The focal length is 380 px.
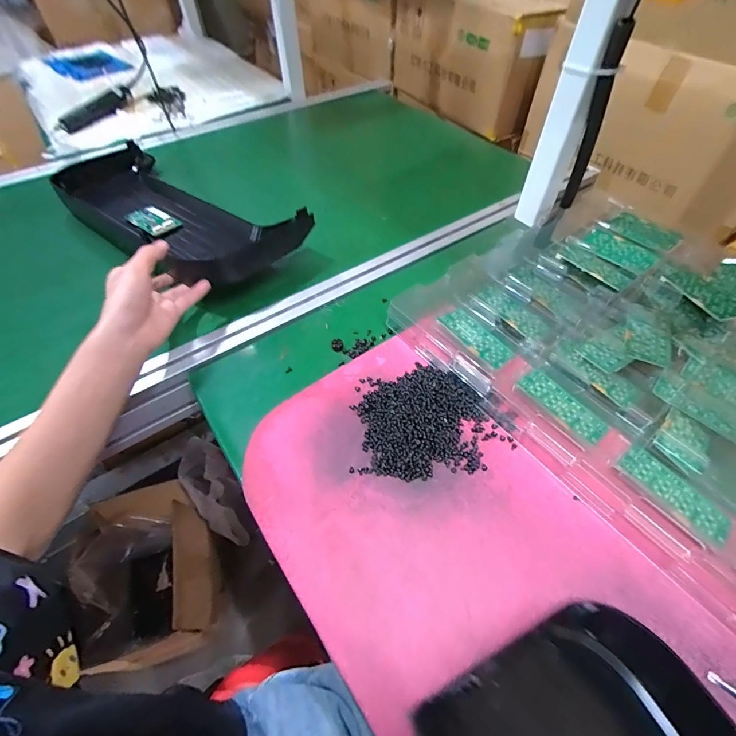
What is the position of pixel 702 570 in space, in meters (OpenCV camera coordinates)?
(0.262, 0.158, 0.298)

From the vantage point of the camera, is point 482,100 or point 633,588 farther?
point 482,100

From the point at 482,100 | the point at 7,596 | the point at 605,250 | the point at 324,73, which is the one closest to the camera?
the point at 7,596

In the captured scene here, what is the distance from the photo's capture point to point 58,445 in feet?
1.132

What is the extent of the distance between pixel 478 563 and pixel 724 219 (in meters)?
0.884

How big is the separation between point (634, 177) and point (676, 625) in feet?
2.974

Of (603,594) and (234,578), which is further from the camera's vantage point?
(234,578)

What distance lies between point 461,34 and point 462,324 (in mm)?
954

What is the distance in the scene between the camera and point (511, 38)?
34.64 inches

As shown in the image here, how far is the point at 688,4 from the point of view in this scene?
0.654 m

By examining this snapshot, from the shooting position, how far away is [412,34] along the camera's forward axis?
44.03 inches

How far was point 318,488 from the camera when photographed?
1.164ft

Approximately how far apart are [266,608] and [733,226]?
1.363m

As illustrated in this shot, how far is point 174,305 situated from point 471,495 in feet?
1.227

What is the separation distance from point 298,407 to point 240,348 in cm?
12.0

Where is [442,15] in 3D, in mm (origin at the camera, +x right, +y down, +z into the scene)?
(198, -933, 1009)

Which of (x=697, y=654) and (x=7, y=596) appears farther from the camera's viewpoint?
(x=697, y=654)

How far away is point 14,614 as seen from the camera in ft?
0.827

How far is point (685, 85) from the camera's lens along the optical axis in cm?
70.7

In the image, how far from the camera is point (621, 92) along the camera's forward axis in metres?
0.776

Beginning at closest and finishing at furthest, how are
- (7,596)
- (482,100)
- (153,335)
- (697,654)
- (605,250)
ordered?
(7,596), (697,654), (153,335), (605,250), (482,100)

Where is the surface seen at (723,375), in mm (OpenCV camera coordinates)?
(382, 8, 410)

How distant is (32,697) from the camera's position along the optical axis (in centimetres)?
23.4
